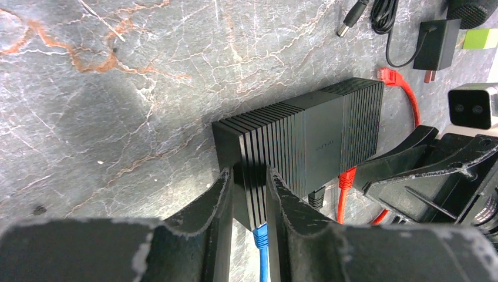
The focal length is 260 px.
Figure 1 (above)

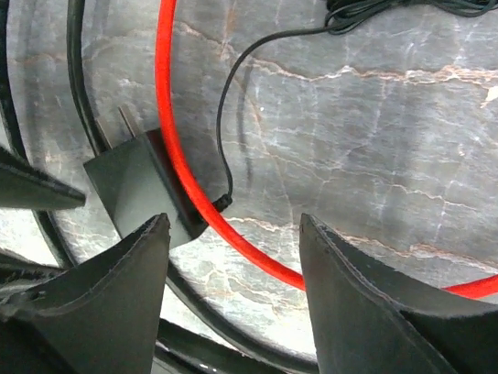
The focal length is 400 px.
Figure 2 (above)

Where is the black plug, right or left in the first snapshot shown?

right

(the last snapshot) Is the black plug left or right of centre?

left

